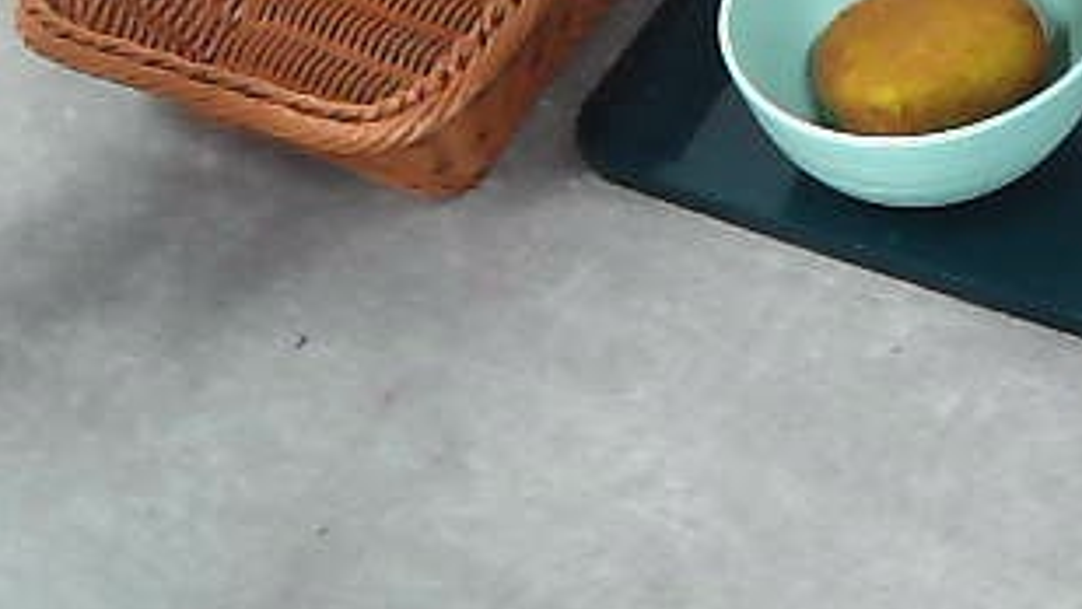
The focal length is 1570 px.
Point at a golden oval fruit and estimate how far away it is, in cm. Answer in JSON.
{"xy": [933, 50], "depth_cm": 46.7}
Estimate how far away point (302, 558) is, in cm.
46.9
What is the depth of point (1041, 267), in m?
0.471
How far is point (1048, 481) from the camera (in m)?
0.436
